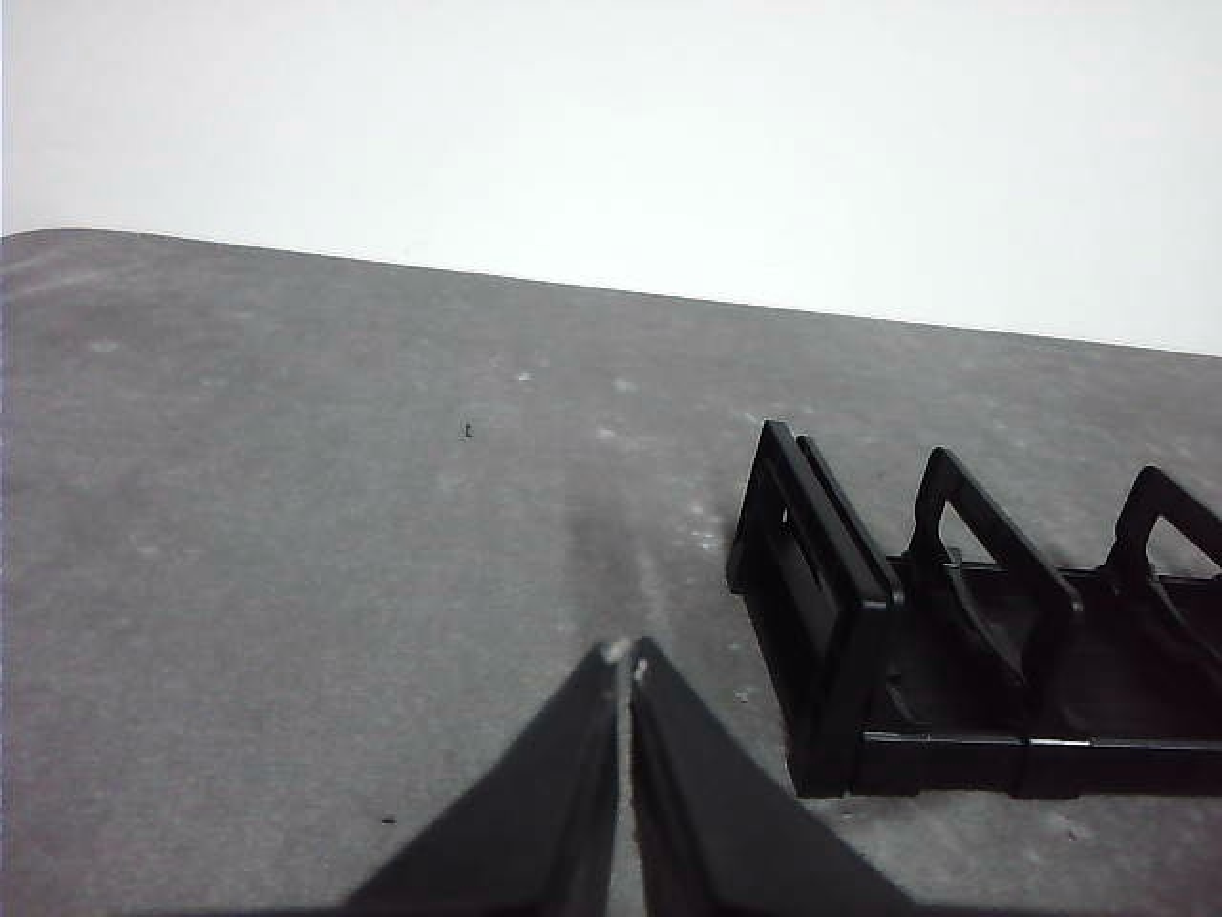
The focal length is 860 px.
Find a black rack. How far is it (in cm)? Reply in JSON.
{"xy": [930, 669], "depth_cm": 33.9}
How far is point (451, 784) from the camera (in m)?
0.264
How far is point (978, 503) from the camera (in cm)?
31.4
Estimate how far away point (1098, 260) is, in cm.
72.6
